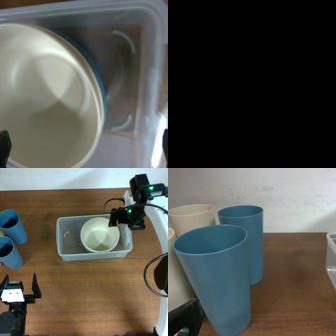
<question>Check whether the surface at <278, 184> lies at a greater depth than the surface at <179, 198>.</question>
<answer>no</answer>
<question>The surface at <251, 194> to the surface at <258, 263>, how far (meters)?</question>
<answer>0.329</answer>
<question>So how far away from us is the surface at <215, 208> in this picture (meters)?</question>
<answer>0.620</answer>
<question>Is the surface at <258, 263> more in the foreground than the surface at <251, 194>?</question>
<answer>yes</answer>
